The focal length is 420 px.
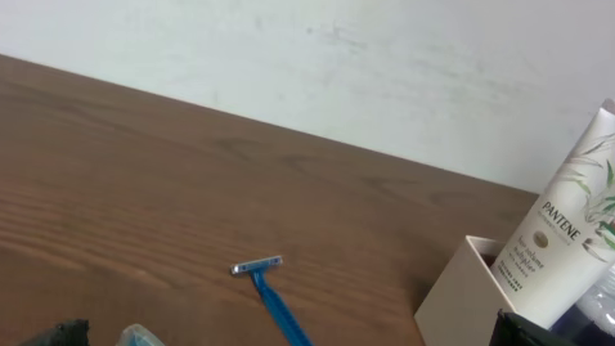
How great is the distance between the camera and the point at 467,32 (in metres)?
0.562

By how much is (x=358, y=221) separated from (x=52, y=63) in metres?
0.467

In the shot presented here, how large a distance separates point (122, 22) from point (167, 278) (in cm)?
38.1

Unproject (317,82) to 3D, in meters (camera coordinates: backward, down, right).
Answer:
(-0.588, -0.124, 0.012)

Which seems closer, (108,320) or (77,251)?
(108,320)

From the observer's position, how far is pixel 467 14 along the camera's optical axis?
1.807 ft

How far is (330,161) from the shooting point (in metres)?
0.573

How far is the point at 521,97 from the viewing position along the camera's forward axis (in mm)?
611

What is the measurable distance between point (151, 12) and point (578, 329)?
1.807ft

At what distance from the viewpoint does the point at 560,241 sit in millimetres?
253

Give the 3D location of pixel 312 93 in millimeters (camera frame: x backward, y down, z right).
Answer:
(-595, -112, 5)

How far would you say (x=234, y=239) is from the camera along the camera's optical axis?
0.377 metres

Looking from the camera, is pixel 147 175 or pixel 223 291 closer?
pixel 223 291

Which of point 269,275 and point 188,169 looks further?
point 188,169

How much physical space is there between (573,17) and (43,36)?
69.2 centimetres

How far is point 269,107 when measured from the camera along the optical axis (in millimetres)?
603

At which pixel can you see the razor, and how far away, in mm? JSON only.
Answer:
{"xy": [286, 318], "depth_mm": 310}

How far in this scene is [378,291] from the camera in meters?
0.376
